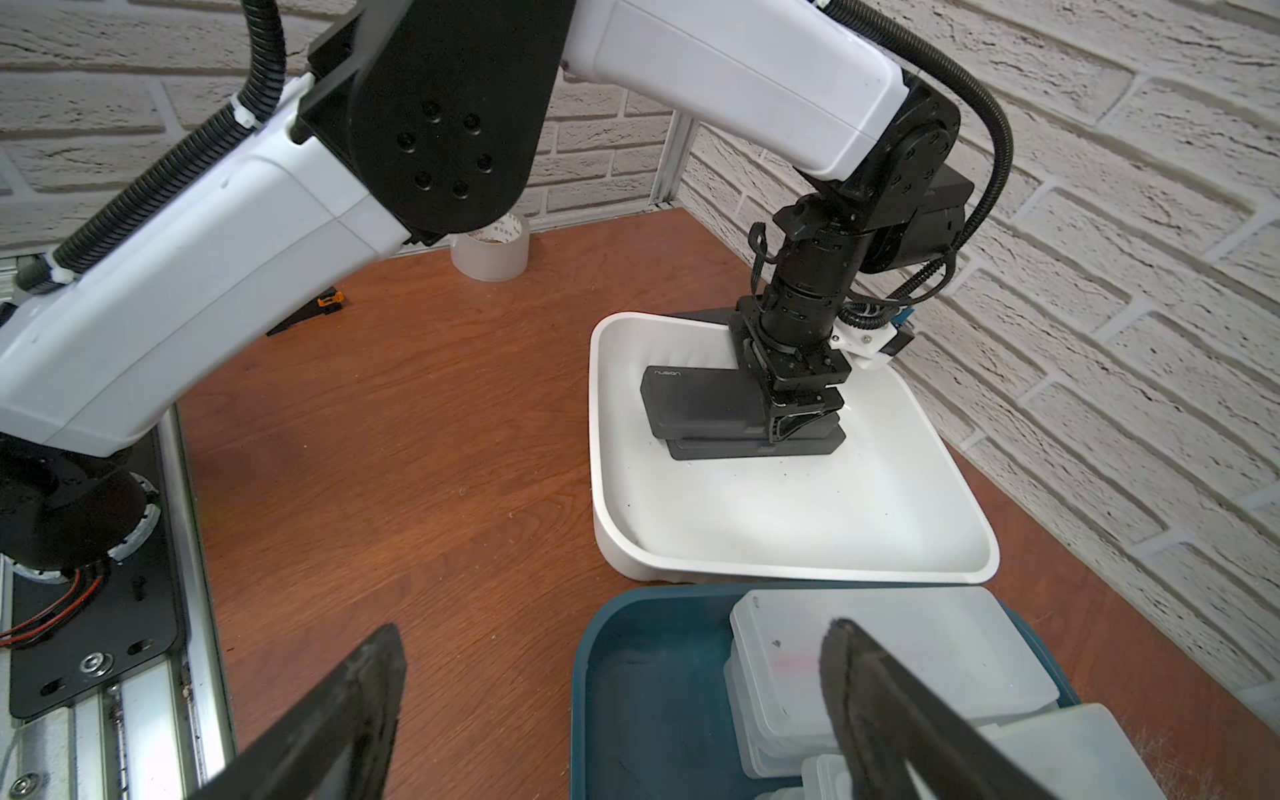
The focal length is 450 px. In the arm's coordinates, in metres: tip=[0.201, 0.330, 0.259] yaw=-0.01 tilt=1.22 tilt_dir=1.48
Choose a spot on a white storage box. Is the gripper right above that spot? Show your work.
White storage box: at (869, 512)
Spot straight below the gripper: (523, 769)
Offset right in the image ≈ 0.314 m
Offset up in the image ≈ 0.199 m
Image right, in the arm's axes = (cos(yaw), sin(yaw)) = (cos(-0.01), sin(-0.01)) = (1.000, -0.010)
Image up, in the arm's axes = (-sin(yaw), cos(yaw)) = (0.010, 1.000)
Move = offset right * image right + offset up * image up = 0.314 * (1.000, -0.010) + 0.199 * (0.010, 1.000) = (0.316, 0.196) m
Target = tip + move = (0.201, 0.330) + (0.316, 0.196) = (0.517, 0.526) m
Length of the move = sqrt(0.316^2 + 0.196^2) = 0.372 m
Lined up (within 0.02 m)? 0.372 >= 0.02, so no
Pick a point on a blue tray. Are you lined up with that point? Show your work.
Blue tray: at (655, 745)
Spot straight below the gripper: (523, 769)
Offset right in the image ≈ 0.084 m
Offset up in the image ≈ 0.014 m
Image right, in the arm's axes = (cos(yaw), sin(yaw)) = (cos(-0.01), sin(-0.01)) = (1.000, -0.010)
Image up, in the arm's axes = (-sin(yaw), cos(yaw)) = (0.010, 1.000)
Move = offset right * image right + offset up * image up = 0.084 * (1.000, -0.010) + 0.014 * (0.010, 1.000) = (0.084, 0.013) m
Target = tip + move = (0.201, 0.330) + (0.084, 0.013) = (0.285, 0.343) m
Length of the move = sqrt(0.084^2 + 0.013^2) = 0.085 m
Lined up (within 0.02 m)? 0.085 >= 0.02, so no
